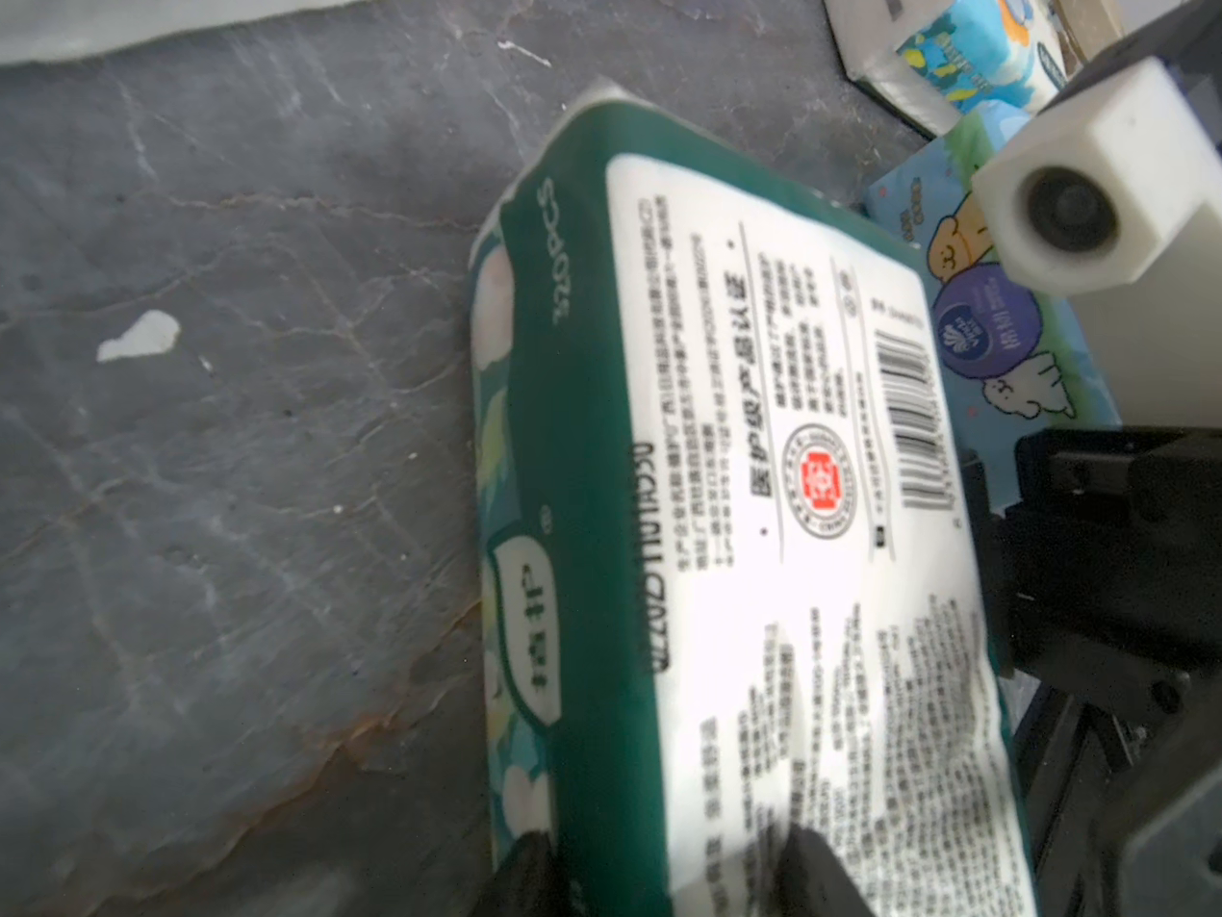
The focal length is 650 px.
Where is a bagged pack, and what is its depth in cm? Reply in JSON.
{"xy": [737, 643], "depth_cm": 8.9}
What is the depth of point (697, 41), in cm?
21.8
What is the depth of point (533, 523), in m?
0.100
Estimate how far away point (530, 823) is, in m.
0.094
